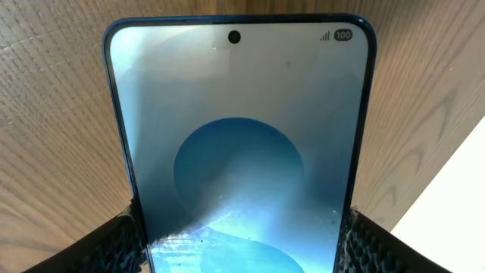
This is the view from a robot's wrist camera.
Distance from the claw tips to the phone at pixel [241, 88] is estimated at 5 cm.
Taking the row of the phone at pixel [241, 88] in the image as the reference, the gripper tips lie below it.
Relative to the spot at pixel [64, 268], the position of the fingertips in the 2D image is higher.
